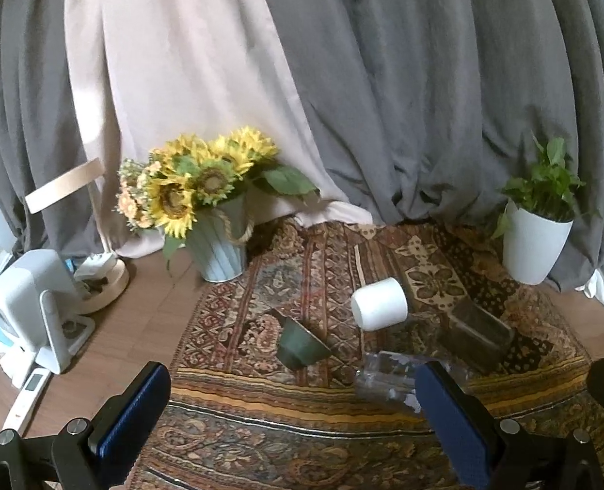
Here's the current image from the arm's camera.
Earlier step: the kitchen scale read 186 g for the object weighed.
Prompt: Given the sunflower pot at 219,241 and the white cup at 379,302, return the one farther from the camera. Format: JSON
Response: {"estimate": "sunflower pot"}

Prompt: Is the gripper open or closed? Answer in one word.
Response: Open

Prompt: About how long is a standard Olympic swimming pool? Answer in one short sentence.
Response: An Olympic swimming pool is 50 metres long.

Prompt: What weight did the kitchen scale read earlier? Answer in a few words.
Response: 186 g

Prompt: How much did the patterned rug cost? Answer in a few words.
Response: Can't tell from the photo.

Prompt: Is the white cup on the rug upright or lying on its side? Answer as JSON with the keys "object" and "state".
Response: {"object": "white cup", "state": "lying on its side"}

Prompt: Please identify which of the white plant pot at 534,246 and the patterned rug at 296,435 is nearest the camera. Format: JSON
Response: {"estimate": "patterned rug"}

